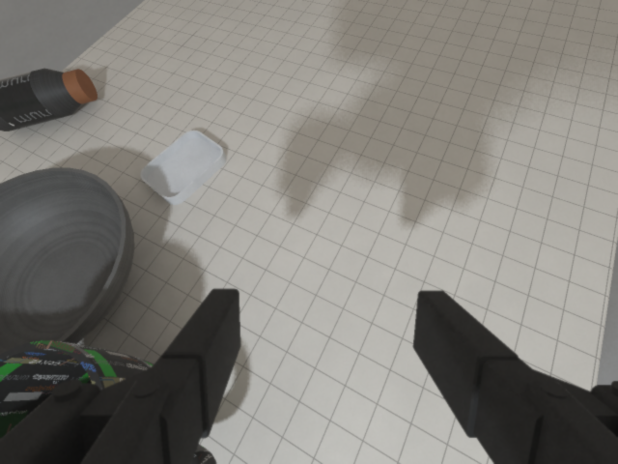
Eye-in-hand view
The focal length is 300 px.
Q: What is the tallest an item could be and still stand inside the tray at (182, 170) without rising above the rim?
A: ~0.8 centimeters
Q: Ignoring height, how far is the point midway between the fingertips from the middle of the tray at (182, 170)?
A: ~19.9 centimeters
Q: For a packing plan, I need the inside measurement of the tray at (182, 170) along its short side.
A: ~4.7 centimeters
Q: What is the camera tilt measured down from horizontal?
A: ~64 degrees
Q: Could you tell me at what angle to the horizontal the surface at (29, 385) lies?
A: ~87 degrees
